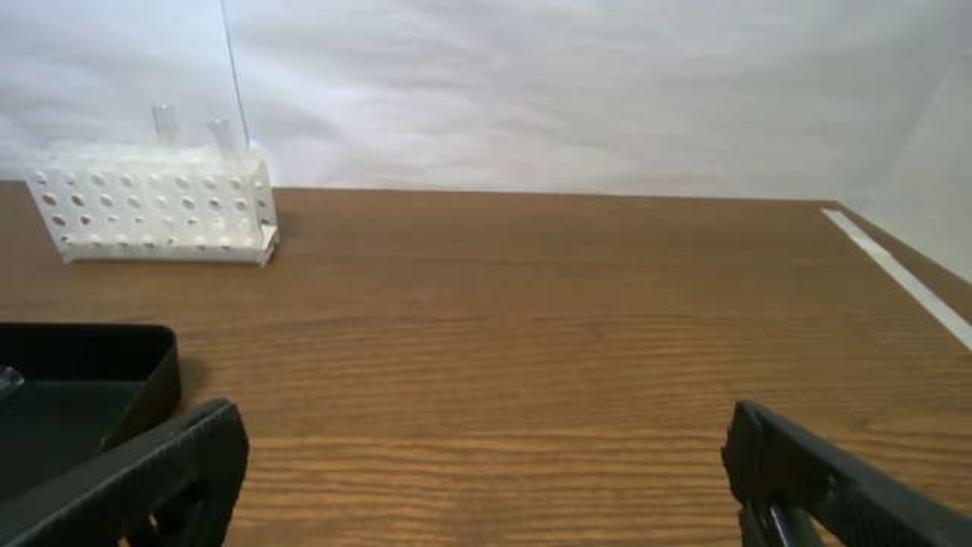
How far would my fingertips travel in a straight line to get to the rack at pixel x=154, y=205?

~43.6 cm

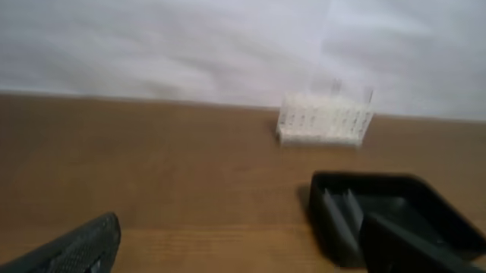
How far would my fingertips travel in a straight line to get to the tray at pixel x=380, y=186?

~35.6 cm

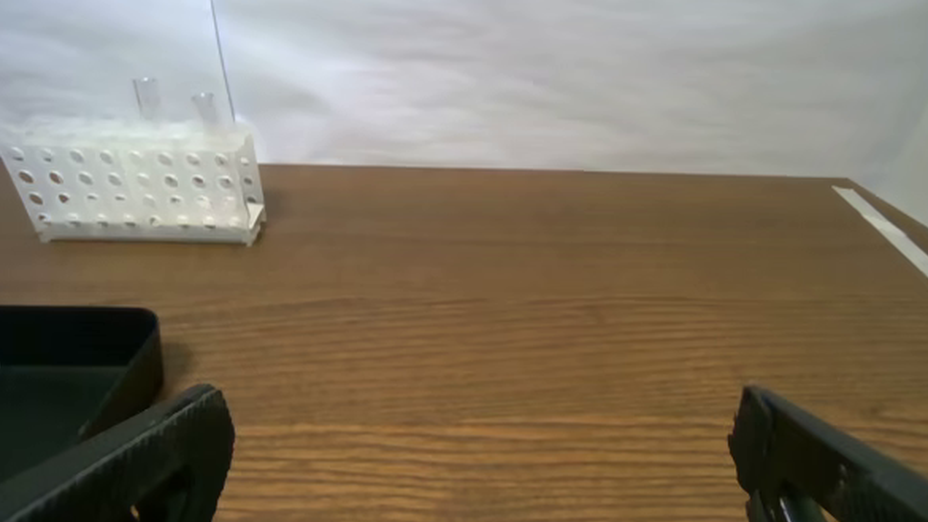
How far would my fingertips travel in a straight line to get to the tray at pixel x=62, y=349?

~33.8 cm

